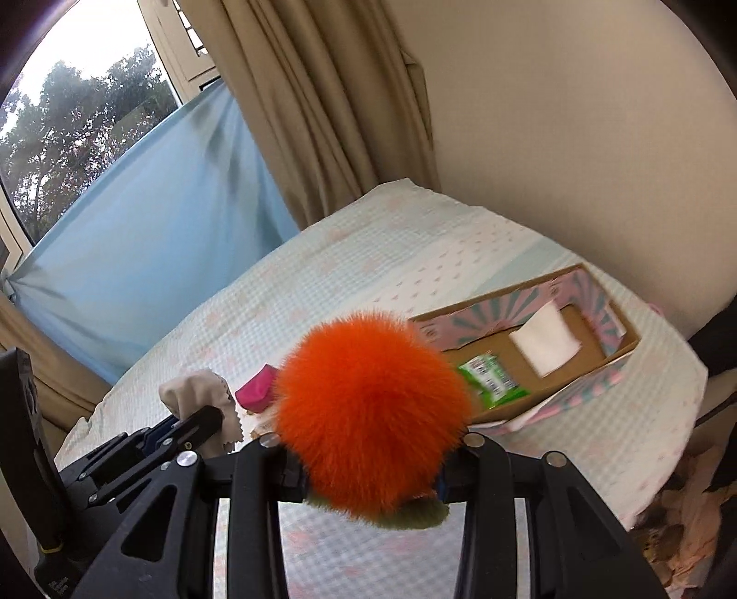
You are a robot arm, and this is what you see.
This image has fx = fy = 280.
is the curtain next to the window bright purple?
No, it's tan/brown.
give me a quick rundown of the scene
A black gripper is holding a fluffy orange ball over a bed or table covered with a pale patterned cloth. Behind it is a cardboard box with a green packet and a white cloth-like item inside. There's a window on the left with trees outside, a blue sheet across its lower part and a tan curtain beside it.
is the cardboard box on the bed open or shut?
Open.
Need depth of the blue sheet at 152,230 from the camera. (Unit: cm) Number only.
77.7
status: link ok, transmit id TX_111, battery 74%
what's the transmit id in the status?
TX_111
